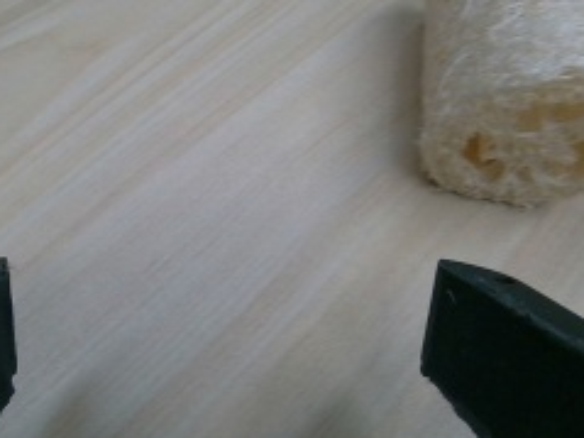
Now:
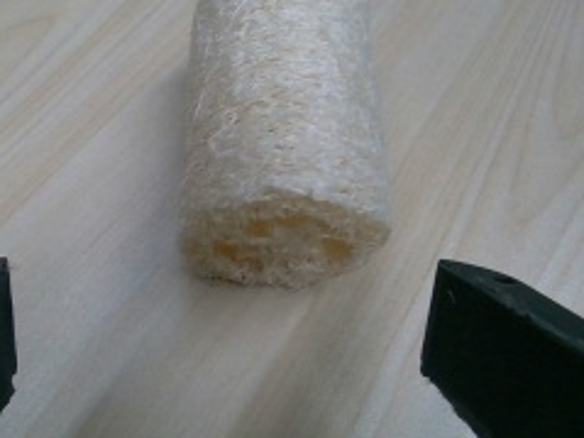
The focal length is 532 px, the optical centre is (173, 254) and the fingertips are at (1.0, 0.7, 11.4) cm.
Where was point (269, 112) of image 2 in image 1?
[563, 5]
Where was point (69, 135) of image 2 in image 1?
[289, 50]
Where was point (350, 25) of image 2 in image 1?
out of view
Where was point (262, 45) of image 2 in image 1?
out of view
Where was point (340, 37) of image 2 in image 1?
out of view
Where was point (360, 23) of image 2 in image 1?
out of view
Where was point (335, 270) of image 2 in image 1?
[580, 185]
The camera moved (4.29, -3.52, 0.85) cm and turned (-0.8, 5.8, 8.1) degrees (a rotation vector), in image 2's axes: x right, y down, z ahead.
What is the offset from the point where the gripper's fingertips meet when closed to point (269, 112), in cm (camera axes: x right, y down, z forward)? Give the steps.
Match in image 1: (563, 5)
Lens distortion: small
Without the rotation = (563, 5) rotated by (0.8, -5.8, -8.1) degrees = (452, -34)
Shift in x = 452 - 269 = 183 px
Pixels from centre = 452 - 173 = 279 px
Depth = (focal length × move right - pixels from centre × move ahead) / shift = (532 × 4.29 - 279 × 0.85) / 183 = (2282.28 - 237.15) / 183 = 2045.13 / 183 = 11.2 cm
Right of the camera = (x - centre x) × depth / focal length = (269 - 173) × 11.2 / 532 = 2.0 cm
Down from the camera = (y - centre y) × depth / focal length = (112 - 254) × 11.2 / 532 = -3.0 cm
From the fingertips = (right, down, depth) - fingertips = (2.0, -3.0, 11.2) - (1.0, 0.7, 11.4) = (1.0, -3.7, -0.2) cm
Between the fingers? no
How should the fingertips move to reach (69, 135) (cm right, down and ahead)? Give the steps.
Match in image 1: (289, 50)
Lens distortion: small
Without the rotation = (289, 50) rotated by (0.8, -5.8, -8.1) degrees = (204, 34)
Shift in x = 204 - 69 = 135 px
Pixels from centre = 204 - 173 = 31 px
Depth = (focal length × move right - pixels from centre × move ahead) / shift = (532 × 4.29 - 31 × 0.85) / 135 = (2282.28 - 26.35) / 135 = 2255.93 / 135 = 16.7 cm
Right of the camera = (x - centre x) × depth / focal length = (69 - 173) × 16.7 / 532 = -3.3 cm
Down from the camera = (y - centre y) × depth / focal length = (135 - 254) × 16.7 / 532 = -3.7 cm
From the fingertips = (right, down, depth) - fingertips = (-3.3, -3.7, 16.7) - (1.0, 0.7, 11.4) = (-4.3, -4.4, 5.3) cm
Between the fingers? no
